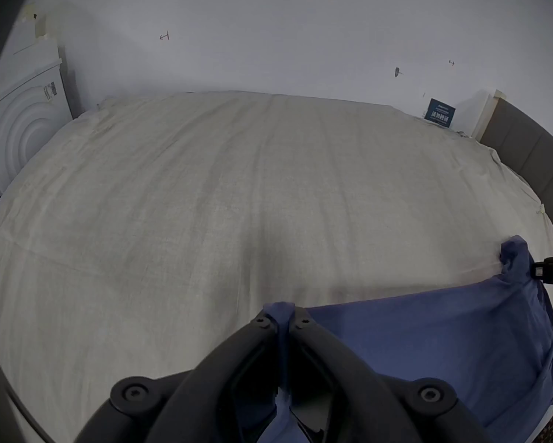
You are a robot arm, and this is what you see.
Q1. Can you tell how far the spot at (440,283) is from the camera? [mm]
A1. The spot at (440,283) sits about 216 mm away.

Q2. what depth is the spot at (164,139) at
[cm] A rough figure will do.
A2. 40 cm from the camera.

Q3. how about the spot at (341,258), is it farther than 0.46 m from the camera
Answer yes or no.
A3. no

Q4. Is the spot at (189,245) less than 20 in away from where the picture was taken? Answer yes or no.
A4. yes

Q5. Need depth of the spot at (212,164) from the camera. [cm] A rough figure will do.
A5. Roughly 34 cm from the viewpoint.

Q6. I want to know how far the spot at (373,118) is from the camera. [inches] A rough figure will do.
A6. Looks like 23 in.

